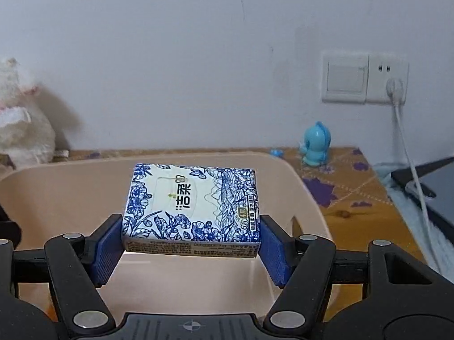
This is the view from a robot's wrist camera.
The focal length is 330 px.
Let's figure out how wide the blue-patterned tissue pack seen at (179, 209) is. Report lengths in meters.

Approximately 0.055 m.

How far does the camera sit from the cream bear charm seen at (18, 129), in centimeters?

It's roughly 52.2 cm from the lens.

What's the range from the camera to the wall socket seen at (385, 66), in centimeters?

Somewhere near 51.3 cm.

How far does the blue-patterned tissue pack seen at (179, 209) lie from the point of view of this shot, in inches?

The depth is 5.3 in.

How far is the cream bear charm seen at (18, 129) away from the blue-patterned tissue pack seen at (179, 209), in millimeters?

Roughly 493 mm.

